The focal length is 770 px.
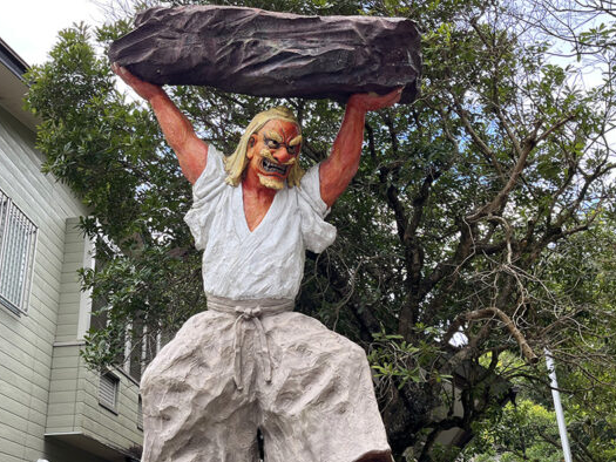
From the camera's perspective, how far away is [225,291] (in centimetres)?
431

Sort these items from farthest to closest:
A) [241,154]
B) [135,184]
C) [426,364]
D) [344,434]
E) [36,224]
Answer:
[36,224], [135,184], [426,364], [241,154], [344,434]

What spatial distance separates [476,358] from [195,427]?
3945 mm

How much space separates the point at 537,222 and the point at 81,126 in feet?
14.1

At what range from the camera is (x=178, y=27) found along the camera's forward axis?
4581 millimetres

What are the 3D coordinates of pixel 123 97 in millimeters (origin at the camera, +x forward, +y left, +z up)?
(7168, 1731, 1251)

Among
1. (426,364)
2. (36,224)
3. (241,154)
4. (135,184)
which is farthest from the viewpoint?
(36,224)

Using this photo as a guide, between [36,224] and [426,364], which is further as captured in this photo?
[36,224]

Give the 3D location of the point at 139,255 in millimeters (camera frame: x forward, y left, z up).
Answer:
(7377, 1642, -233)

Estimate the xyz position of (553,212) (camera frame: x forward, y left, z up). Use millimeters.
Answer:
(7303, -2261, 164)

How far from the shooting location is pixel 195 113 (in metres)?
7.28

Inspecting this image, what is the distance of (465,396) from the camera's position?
7.56 m

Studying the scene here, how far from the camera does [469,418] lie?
25.7ft

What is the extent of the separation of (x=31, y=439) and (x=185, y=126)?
705 centimetres

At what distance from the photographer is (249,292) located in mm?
4294

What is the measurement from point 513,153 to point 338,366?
3796mm

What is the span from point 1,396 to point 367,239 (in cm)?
534

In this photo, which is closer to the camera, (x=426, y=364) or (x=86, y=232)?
(x=426, y=364)

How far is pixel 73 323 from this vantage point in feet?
37.6

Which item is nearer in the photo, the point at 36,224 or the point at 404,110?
the point at 404,110

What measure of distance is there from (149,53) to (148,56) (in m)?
0.02

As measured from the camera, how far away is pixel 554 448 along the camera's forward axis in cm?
1901

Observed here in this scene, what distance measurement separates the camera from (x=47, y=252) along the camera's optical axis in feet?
36.9
